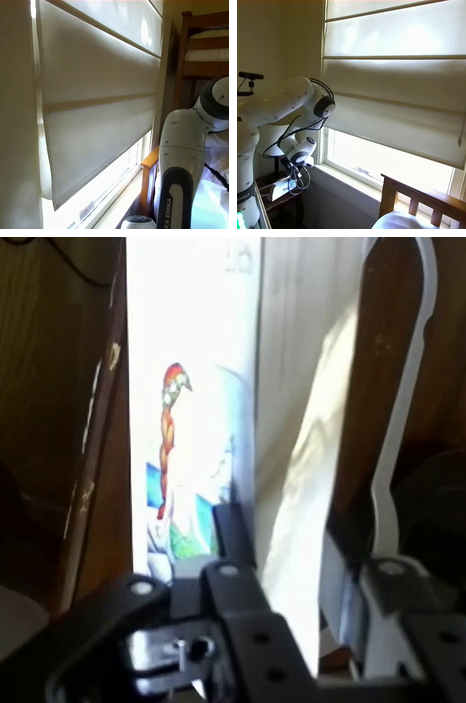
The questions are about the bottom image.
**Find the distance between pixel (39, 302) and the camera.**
approximately 77.3 centimeters

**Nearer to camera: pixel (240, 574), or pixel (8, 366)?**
pixel (240, 574)

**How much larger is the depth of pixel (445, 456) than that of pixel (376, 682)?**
approximately 32.8 centimeters

